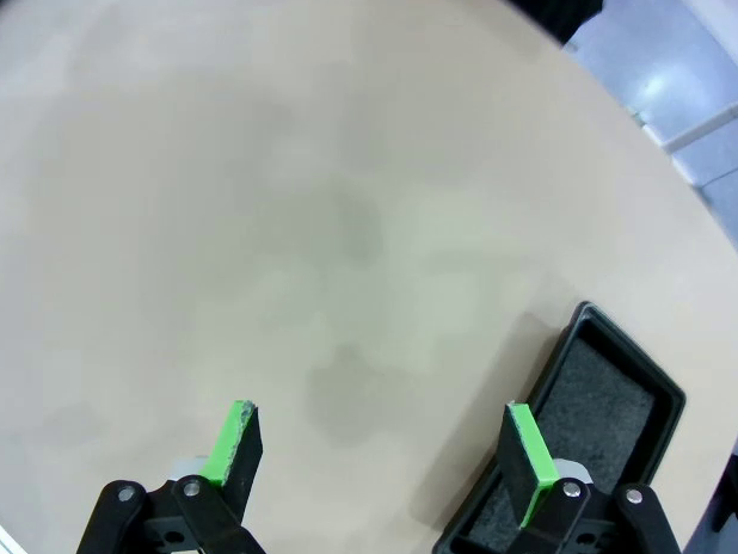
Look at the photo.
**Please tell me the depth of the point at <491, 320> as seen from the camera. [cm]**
27.3

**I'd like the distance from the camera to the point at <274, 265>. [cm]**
25.5

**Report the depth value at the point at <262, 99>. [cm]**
27.2

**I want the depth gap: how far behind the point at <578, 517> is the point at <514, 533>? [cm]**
15.9

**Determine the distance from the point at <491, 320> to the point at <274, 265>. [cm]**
14.3

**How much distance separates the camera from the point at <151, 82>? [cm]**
26.1

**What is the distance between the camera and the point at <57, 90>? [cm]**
24.7

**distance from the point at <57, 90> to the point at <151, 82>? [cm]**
8.4

